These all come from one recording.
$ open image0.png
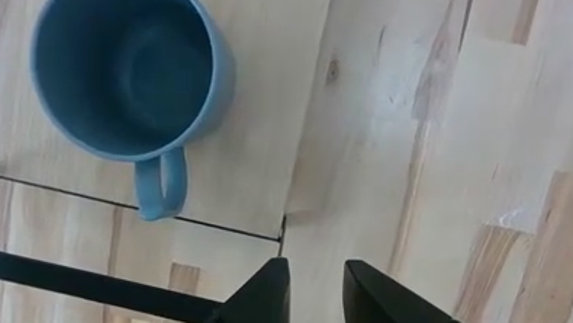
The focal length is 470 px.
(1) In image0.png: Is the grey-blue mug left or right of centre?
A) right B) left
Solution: B
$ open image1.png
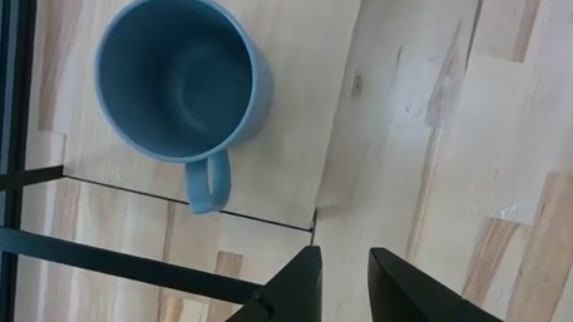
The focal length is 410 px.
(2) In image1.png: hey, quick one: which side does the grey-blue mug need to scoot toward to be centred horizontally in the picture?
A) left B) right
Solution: B
